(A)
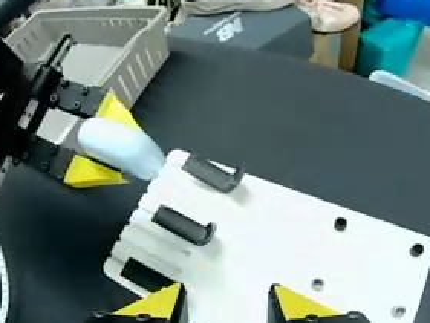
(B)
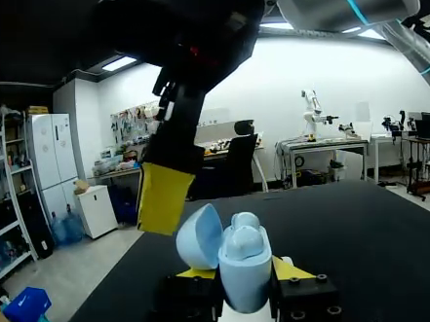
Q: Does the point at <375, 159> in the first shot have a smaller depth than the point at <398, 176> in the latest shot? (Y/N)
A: Y
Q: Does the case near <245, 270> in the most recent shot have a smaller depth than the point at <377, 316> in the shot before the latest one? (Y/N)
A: Y
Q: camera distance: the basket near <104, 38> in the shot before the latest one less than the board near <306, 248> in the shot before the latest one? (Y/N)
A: N
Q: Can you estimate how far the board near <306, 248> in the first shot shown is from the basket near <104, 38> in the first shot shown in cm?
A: 47.0
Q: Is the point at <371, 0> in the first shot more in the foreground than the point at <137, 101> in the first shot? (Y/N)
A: N
